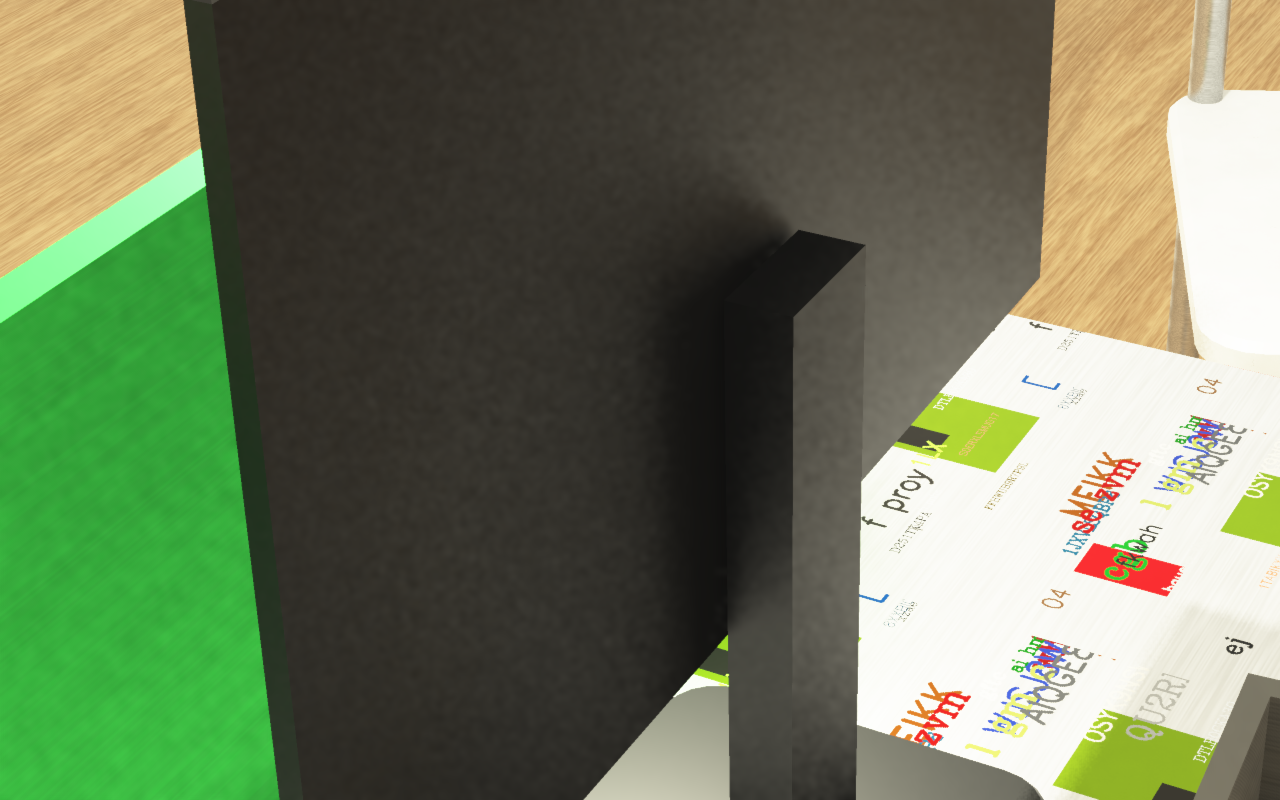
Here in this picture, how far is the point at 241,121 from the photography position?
0.627 m

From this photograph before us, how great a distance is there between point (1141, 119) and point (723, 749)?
2225 mm

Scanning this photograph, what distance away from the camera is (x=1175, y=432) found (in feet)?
4.381

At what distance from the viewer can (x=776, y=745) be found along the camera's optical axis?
0.966 metres

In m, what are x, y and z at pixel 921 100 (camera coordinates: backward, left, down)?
(-1.002, -0.103, -0.110)

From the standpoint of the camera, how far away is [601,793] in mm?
1094

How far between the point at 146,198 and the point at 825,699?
29.9 centimetres

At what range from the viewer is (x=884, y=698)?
1.159 m

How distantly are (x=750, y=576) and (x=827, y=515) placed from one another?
3.4cm

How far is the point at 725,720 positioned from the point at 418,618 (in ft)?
1.300

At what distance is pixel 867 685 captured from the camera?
1167 millimetres

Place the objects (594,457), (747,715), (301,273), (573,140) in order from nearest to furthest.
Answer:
(301,273) < (573,140) < (594,457) < (747,715)

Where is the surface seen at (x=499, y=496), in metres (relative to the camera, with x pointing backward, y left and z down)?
(-0.781, 0.040, 0.028)

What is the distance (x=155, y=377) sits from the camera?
3.158 ft

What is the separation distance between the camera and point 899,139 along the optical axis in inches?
39.02

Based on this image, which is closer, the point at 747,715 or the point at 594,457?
the point at 594,457

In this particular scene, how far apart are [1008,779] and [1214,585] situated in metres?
0.182

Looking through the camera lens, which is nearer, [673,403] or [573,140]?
[573,140]

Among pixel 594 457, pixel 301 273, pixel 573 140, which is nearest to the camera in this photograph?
pixel 301 273

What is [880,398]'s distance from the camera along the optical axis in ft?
3.397

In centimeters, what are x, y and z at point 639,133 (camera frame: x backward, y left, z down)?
(-80.6, 0.0, -7.9)

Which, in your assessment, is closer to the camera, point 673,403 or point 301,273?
point 301,273

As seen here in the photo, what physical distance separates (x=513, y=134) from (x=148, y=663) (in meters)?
0.342
